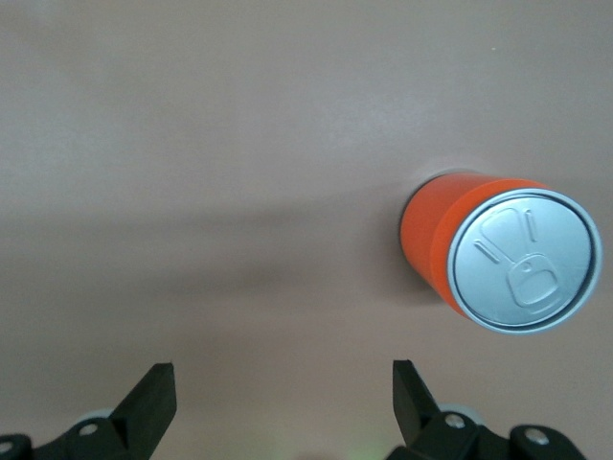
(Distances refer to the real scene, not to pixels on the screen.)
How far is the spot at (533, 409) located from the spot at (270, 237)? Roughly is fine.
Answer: roughly 56 cm
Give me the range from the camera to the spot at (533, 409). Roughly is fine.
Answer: Around 66 cm.
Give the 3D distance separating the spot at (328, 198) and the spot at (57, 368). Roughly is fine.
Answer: The distance is about 59 cm.
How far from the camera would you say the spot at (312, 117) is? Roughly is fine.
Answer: 57 cm or so.
